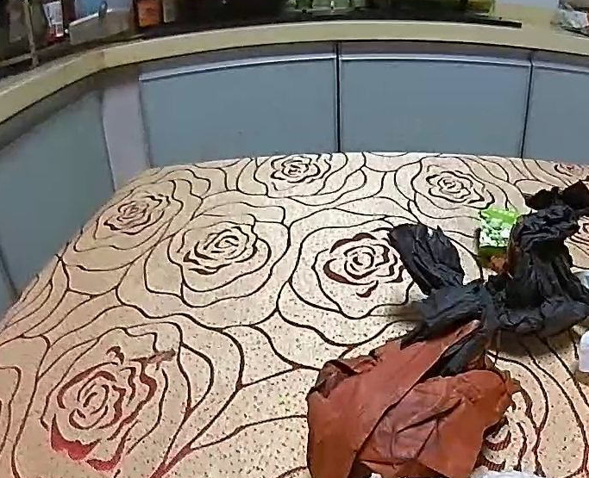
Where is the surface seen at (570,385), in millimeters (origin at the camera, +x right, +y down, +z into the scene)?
(124, 63, 210)

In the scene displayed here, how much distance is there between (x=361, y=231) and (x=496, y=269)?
0.097 meters

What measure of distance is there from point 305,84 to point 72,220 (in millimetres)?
461

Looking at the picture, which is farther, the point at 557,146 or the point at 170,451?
the point at 557,146

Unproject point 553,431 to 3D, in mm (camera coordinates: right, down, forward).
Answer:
(105, 76, 187)

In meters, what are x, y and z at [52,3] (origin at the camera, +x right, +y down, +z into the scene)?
(-0.596, -0.593, 1.100)

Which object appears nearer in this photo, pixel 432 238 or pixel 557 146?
pixel 432 238

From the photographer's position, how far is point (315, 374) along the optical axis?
235 mm

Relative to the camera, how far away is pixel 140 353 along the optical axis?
263mm

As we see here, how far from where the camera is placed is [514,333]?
0.247 metres

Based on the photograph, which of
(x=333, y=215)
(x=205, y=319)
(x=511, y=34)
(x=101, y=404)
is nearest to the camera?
(x=101, y=404)

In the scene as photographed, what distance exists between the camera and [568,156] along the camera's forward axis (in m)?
0.981

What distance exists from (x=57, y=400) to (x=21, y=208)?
50.5 cm

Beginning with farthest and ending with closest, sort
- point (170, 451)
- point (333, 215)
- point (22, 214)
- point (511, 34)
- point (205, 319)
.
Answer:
point (511, 34)
point (22, 214)
point (333, 215)
point (205, 319)
point (170, 451)

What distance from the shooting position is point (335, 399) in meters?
0.154

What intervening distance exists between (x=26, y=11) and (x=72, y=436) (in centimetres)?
104.6

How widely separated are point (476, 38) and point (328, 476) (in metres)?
0.928

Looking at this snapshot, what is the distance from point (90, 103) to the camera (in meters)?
0.894

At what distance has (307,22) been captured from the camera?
902 millimetres

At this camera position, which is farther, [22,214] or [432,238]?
[22,214]

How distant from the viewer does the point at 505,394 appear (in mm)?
161

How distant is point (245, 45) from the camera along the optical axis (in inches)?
36.13

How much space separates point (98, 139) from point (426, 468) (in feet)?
3.091
